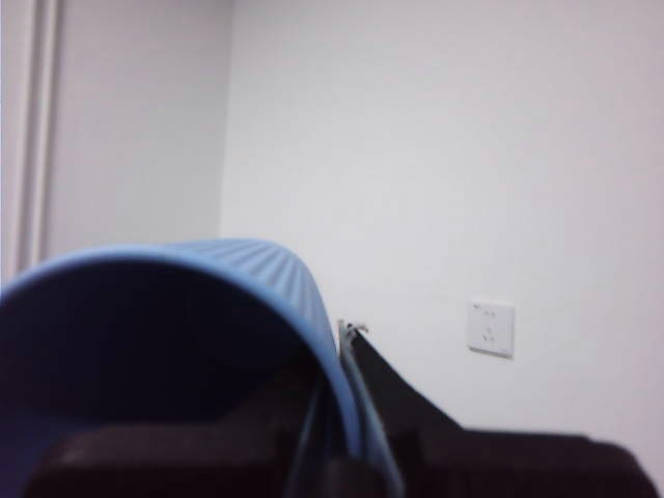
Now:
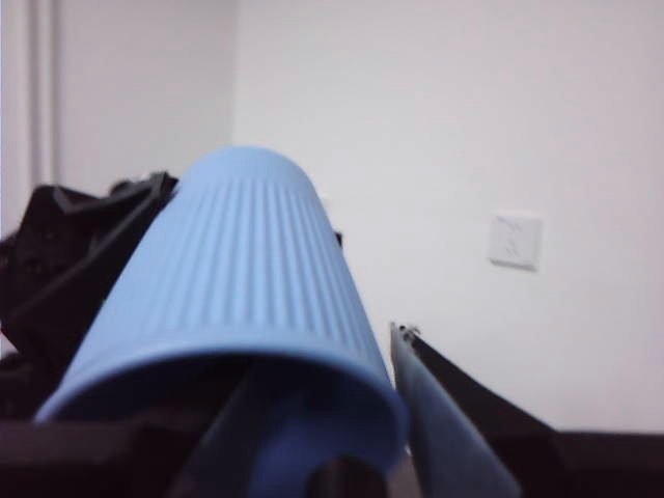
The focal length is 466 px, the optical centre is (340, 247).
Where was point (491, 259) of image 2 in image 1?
[468, 346]
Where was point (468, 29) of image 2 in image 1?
[440, 136]
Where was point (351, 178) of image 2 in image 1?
[334, 264]
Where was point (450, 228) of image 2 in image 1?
[429, 315]
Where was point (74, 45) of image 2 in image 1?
[73, 135]
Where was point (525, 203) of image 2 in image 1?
[498, 293]
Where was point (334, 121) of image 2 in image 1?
[318, 211]
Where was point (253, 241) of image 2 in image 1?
moved
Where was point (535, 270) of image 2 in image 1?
[511, 358]
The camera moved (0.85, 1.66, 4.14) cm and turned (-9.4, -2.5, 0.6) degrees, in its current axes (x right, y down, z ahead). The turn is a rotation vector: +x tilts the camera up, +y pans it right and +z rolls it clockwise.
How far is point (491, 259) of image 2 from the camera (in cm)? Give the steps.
Same point in image 1: (468, 346)
Lens distortion: small
Corrected for the turn = (468, 346) rotated by (9.4, 2.5, -0.6) degrees = (488, 267)
Shift in y = 267 - 259 = 8 px, too small to triangulate
Estimated depth: about 87.7 cm
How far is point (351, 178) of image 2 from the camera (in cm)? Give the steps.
Same point in image 1: (334, 264)
Lens distortion: small
Corrected for the turn = (334, 264) rotated by (9.4, 2.5, -0.6) degrees = (354, 187)
Shift in y = 187 - 178 = 9 px, too small to triangulate
Estimated depth: about 111.9 cm
